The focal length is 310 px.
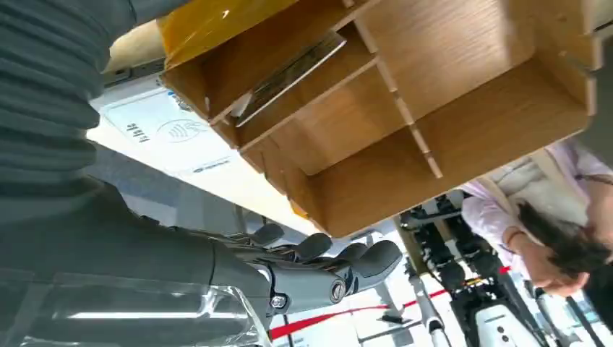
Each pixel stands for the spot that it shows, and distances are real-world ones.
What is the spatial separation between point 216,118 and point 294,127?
0.07 m

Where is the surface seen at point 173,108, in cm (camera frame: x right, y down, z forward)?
(-9.9, -5.0, 23.1)

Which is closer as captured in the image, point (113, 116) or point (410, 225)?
point (113, 116)

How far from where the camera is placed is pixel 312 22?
0.16 m

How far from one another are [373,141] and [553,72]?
127mm

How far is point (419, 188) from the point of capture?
0.23m

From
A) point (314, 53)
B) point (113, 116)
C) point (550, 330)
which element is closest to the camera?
point (314, 53)

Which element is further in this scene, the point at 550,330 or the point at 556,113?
the point at 550,330

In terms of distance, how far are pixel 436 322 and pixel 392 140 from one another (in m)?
1.74

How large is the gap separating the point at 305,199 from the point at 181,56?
135 millimetres

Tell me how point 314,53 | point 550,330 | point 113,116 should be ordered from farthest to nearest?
point 550,330, point 113,116, point 314,53

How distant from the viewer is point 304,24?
0.16 metres

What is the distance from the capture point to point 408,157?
237 millimetres

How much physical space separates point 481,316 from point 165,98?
1810 mm

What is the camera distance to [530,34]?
0.20 meters

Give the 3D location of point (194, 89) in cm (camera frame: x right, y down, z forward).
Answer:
(-6.5, -4.9, 17.8)

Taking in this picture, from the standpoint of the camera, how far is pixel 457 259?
69.96 inches

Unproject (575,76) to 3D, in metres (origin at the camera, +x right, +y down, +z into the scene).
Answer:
(0.161, -0.060, 0.186)

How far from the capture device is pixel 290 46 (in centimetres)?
16.2

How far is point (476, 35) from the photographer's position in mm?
202

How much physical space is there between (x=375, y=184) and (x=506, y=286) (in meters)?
1.83

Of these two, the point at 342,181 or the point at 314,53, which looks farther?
the point at 342,181

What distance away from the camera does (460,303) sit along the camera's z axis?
5.622ft
